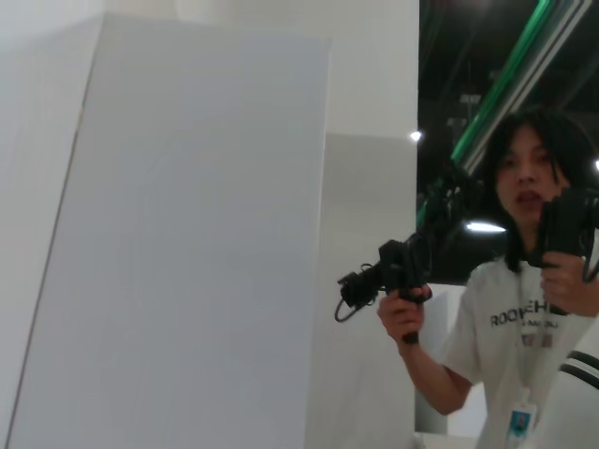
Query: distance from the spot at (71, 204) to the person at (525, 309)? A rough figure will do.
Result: around 79 cm
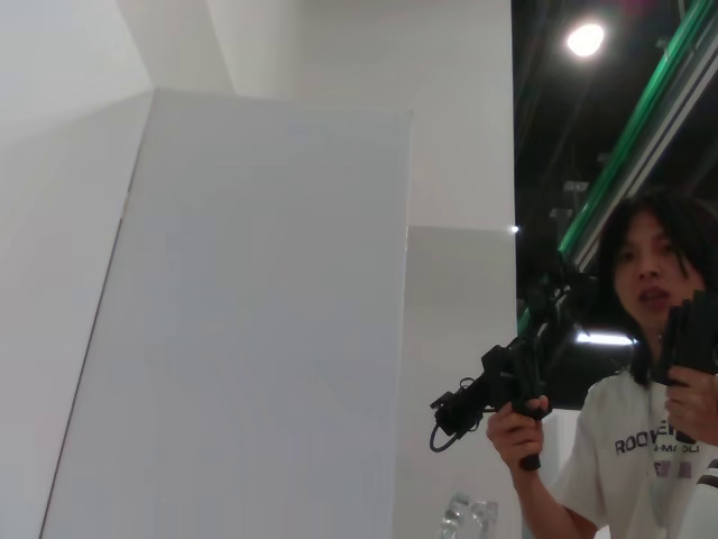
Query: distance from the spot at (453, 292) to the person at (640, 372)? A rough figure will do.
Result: around 102 cm
